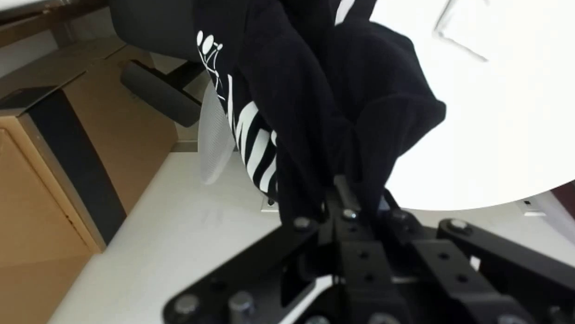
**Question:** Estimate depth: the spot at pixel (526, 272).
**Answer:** about 4.0in

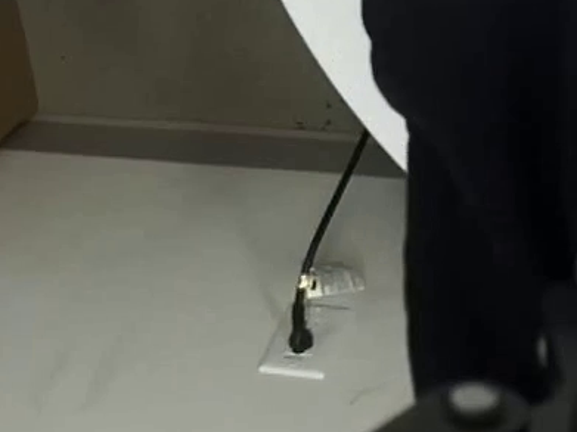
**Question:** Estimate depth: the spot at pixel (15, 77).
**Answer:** about 64.6in

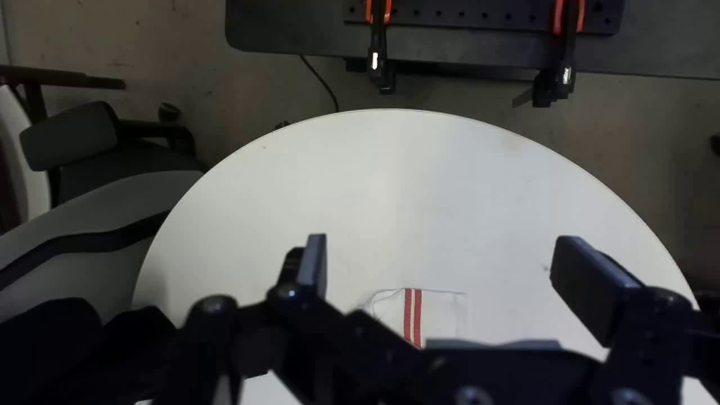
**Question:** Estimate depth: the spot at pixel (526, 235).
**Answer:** about 21.5in

